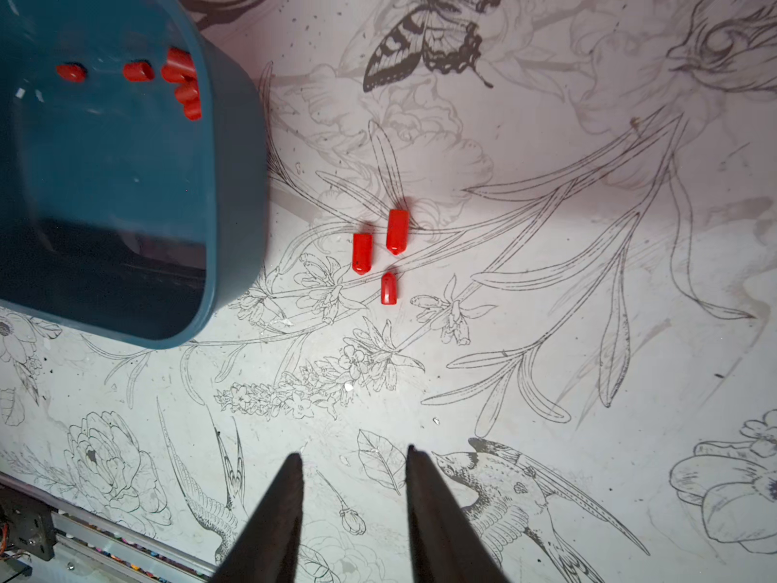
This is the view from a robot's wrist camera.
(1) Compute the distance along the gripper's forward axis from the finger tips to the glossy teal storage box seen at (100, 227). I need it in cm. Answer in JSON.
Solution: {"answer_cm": 18.7}
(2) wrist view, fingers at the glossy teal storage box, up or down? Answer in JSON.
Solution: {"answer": "up"}
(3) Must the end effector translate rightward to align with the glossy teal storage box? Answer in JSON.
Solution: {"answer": false}
